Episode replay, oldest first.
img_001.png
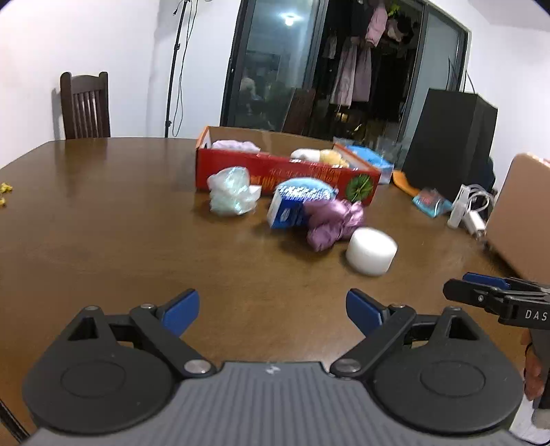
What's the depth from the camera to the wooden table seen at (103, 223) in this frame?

0.281 m

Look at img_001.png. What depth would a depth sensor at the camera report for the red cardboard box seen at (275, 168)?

0.401 m

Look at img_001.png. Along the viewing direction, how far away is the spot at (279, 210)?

0.317 m

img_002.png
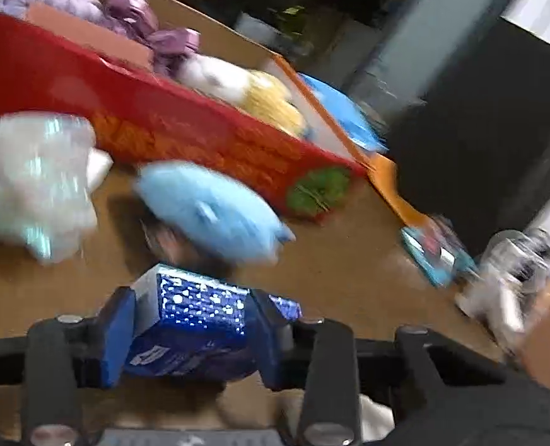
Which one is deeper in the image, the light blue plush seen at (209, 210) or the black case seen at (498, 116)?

the black case

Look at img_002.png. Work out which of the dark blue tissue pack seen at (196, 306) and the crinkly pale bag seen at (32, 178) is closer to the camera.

the dark blue tissue pack

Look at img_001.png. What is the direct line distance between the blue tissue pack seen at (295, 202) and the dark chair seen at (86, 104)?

0.998 m

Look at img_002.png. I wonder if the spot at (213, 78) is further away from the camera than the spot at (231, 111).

yes

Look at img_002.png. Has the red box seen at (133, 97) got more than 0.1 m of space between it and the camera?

yes

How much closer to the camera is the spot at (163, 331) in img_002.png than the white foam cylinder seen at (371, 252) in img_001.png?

0.137 m

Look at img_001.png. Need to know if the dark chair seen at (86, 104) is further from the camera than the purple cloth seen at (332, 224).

yes

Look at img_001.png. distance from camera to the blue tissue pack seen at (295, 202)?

0.311 m

